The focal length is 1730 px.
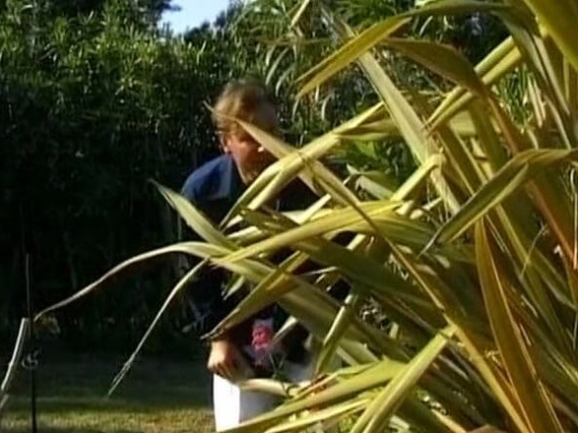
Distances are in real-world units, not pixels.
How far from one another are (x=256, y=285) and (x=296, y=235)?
0.32 meters

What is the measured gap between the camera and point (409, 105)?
3.51 m

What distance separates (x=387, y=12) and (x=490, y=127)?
3.48m

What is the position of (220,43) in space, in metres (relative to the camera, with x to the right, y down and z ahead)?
(-0.55, -1.37, 13.66)

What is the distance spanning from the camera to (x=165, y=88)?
13.2 metres

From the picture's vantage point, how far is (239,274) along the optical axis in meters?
3.59

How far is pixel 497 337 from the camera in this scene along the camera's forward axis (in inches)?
124

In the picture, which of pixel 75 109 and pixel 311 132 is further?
pixel 75 109

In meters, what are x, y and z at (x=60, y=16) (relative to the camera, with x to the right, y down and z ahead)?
(-1.91, -1.68, 14.45)

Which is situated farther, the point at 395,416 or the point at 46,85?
the point at 46,85

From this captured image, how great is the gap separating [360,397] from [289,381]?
1.08 meters

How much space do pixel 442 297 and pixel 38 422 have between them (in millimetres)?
7165

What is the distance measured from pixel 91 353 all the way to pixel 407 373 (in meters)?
10.1

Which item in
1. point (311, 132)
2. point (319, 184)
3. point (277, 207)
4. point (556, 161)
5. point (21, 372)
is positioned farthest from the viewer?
point (21, 372)

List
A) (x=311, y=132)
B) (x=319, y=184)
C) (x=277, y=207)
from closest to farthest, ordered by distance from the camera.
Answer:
(x=319, y=184)
(x=277, y=207)
(x=311, y=132)

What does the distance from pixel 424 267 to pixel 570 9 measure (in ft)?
1.93

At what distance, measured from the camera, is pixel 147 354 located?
12.9 meters

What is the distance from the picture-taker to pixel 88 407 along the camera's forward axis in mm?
10674

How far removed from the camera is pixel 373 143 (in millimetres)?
4247

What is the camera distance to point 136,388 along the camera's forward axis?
11526mm

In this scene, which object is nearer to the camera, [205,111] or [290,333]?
[290,333]

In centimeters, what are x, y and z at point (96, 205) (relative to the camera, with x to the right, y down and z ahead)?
(-147, -9, 1311)

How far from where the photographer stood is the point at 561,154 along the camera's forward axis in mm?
2973
